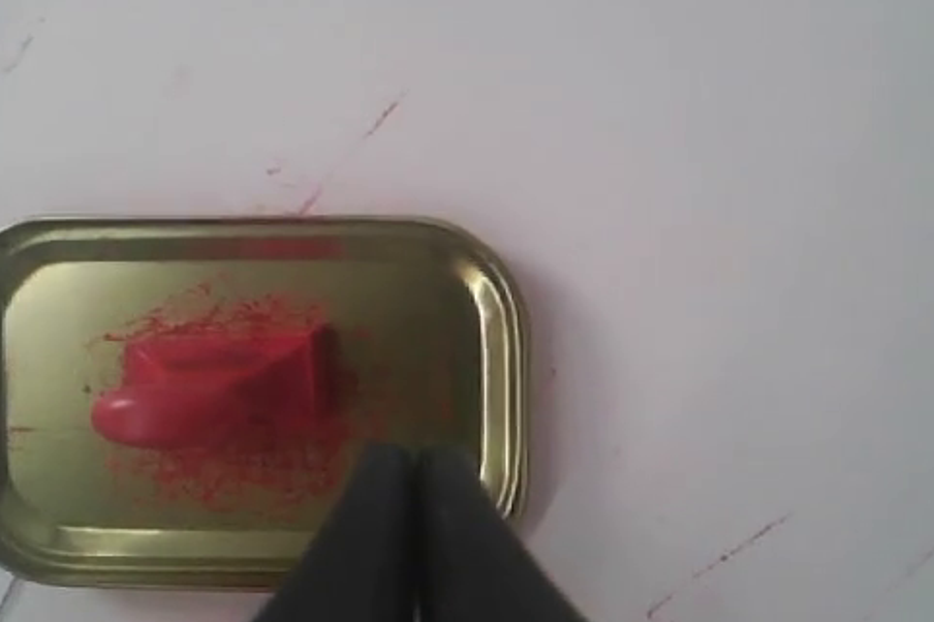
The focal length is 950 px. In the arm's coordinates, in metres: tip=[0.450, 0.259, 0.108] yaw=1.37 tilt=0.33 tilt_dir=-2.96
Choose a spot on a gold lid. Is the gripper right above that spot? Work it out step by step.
Gold lid: pixel (438, 301)
Going straight down, the gripper lands at: (448, 424)
Offset right in the image ≈ -0.003 m
Offset up in the image ≈ 0.028 m
Image right, in the arm's axes = (cos(yaw), sin(yaw)) = (cos(1.37), sin(1.37)) = (0.199, 0.980)
Image up, in the arm's axes = (-sin(yaw), cos(yaw)) = (-0.980, 0.199)
Move = offset right × image right + offset up × image up = -0.003 × (0.199, 0.980) + 0.028 × (-0.980, 0.199) = (-0.028, 0.003) m
Goal = tip + move = (0.450, 0.259) + (-0.028, 0.003) = (0.422, 0.262) m
Distance to move = √((-0.028)² + 0.003²) = 0.028 m
Lined up (within 0.02 m)? 0.028 ≥ 0.02, so no
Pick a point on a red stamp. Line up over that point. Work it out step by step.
Red stamp: pixel (216, 384)
Going straight down, the gripper lands at: (448, 424)
Offset right in the image ≈ -0.054 m
Offset up in the image ≈ 0.007 m
Image right, in the arm's axes = (cos(yaw), sin(yaw)) = (cos(1.37), sin(1.37)) = (0.199, 0.980)
Image up, in the arm's axes = (-sin(yaw), cos(yaw)) = (-0.980, 0.199)
Move = offset right × image right + offset up × image up = -0.054 × (0.199, 0.980) + 0.007 × (-0.980, 0.199) = (-0.018, -0.052) m
Goal = tip + move = (0.450, 0.259) + (-0.018, -0.052) = (0.432, 0.207) m
Distance to move = √((-0.018)² + (-0.052)²) = 0.055 m
Already lined up (within 0.02 m)? 0.055 ≥ 0.02, so no
